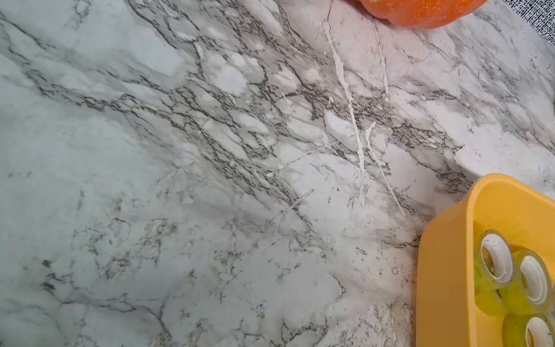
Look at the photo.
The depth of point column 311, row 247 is 221 millimeters.
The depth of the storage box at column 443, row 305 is 191 millimeters.
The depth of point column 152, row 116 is 221 millimeters.
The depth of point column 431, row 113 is 317 millimeters.
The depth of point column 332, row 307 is 209 millimeters.
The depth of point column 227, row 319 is 187 millimeters.
